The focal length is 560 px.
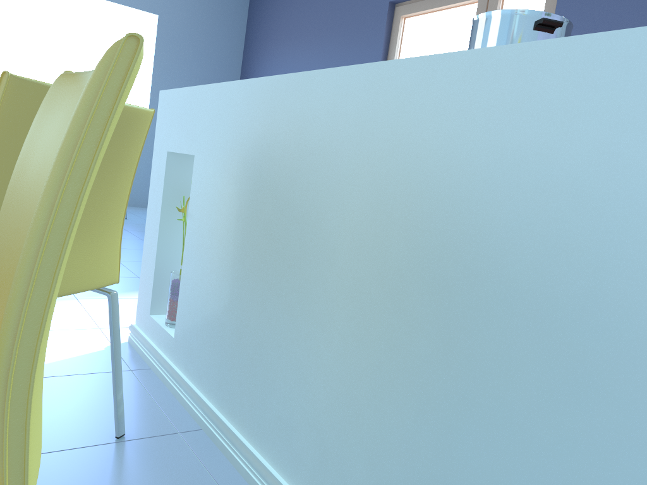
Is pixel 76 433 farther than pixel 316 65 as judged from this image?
No

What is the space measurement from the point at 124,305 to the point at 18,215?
1.70 metres

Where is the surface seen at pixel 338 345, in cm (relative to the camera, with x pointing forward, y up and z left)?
(90, -17, -2)

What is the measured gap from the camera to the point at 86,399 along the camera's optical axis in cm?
136

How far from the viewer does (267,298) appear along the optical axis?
1.10 m

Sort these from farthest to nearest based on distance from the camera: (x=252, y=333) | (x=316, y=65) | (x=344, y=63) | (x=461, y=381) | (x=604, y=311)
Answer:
(x=316, y=65), (x=344, y=63), (x=252, y=333), (x=461, y=381), (x=604, y=311)

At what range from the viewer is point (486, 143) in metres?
0.68

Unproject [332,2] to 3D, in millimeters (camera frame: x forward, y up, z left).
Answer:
(4869, 2084, -80)

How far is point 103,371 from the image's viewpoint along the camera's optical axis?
155 centimetres

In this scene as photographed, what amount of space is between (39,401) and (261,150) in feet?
2.55

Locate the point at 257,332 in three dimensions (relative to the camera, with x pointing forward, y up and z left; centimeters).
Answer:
(113, -18, 13)

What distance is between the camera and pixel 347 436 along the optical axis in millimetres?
874

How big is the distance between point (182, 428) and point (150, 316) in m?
0.48

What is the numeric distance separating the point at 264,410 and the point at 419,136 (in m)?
0.62

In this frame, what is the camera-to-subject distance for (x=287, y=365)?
1029 mm

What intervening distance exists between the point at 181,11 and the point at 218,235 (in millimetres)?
5255

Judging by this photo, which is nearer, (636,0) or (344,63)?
(636,0)

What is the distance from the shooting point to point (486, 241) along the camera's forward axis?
672 millimetres

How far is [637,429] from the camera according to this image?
0.52m

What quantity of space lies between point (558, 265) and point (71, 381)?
1286mm

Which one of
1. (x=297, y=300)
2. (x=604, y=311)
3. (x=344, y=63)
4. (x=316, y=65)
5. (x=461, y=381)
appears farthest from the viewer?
(x=316, y=65)

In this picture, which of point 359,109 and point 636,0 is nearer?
point 359,109

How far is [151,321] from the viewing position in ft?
5.46
